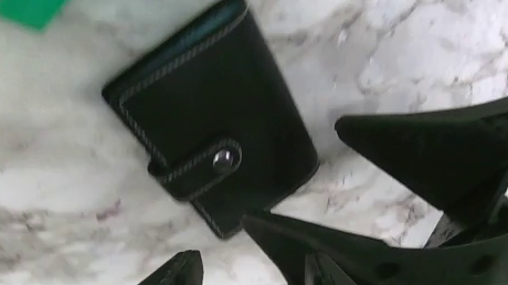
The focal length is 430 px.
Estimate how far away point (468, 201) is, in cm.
21.8
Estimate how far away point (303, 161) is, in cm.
23.9
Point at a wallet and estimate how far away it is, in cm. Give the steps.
Position in the image: (205, 101)
Edge pixels: (149, 172), (281, 77)
Size in pixels = √((281 - 149)² + (172 - 77)²) = 163 px
True size ≈ 7.7 cm
Distance from the camera = focal length · true size / size in pixels = 430 · 7.7 / 163 = 20.3 cm
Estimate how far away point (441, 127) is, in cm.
21.0
